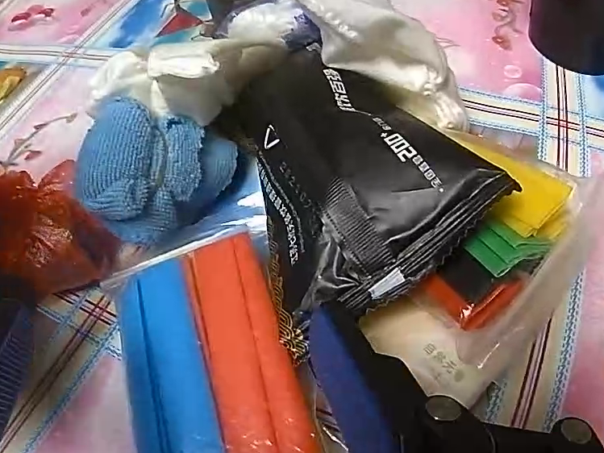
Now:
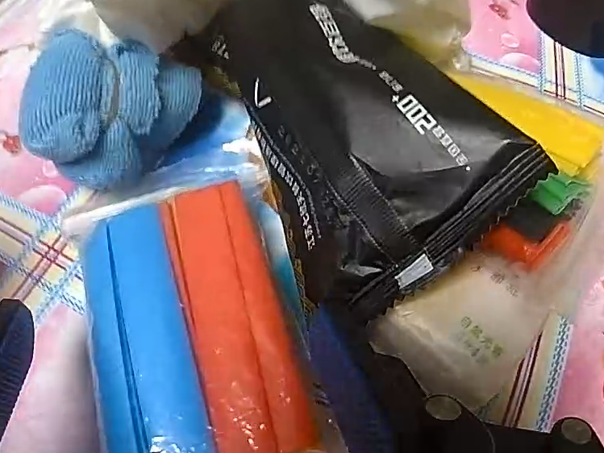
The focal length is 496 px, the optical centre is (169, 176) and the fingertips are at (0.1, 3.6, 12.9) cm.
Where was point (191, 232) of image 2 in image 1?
[209, 279]
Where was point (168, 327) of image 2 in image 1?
[188, 362]
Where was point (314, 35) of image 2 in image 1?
[324, 90]
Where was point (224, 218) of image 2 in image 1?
[236, 265]
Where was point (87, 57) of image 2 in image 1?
[140, 128]
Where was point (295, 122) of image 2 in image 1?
[296, 156]
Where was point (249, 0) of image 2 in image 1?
[277, 74]
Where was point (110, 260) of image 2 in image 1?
[140, 307]
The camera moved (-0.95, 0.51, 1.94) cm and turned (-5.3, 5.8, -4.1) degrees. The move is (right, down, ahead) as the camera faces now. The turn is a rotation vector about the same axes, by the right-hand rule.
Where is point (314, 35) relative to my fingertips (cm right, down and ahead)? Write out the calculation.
In image 1: (324, 90)
Lens distortion: too large to triangulate
Depth ≈ 13.7 cm
Right of the camera ≈ 4.3 cm
Down from the camera ≈ -4.2 cm
Offset = (right, down, depth) − fingertips = (4.3, -4.2, 13.7) − (0.1, 3.6, 12.9) = (4.2, -7.8, 0.8) cm
Between the fingers? no
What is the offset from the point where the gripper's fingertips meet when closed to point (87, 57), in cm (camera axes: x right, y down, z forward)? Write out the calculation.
In image 1: (140, 128)
Lens distortion: too large to triangulate
Depth ≈ 15.3 cm
Right of the camera = (x − centre x) × depth / focal length = (87 − 169) × 15.3 / 496 = -2.5 cm
Down from the camera = (y − centre y) × depth / focal length = (57 − 176) × 15.3 / 496 = -3.7 cm
Offset = (right, down, depth) − fingertips = (-2.5, -3.7, 15.3) − (0.1, 3.6, 12.9) = (-2.6, -7.3, 2.4) cm
Between the fingers? no
